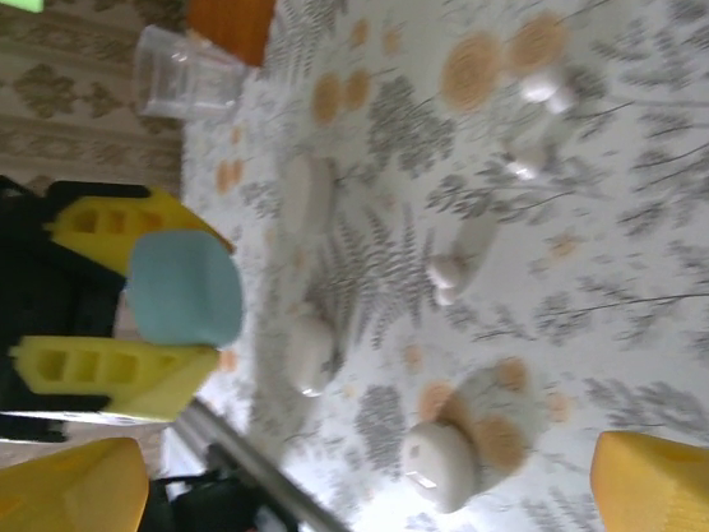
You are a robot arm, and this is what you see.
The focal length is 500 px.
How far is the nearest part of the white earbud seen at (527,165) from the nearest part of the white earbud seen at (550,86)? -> Around 1.6 centimeters.
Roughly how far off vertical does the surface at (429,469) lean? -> Around 87 degrees.
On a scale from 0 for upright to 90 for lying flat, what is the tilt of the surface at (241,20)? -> Around 89 degrees.
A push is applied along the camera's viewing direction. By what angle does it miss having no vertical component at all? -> Around 36 degrees.
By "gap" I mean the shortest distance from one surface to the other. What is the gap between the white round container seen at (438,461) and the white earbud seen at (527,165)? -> Around 13.5 centimeters.
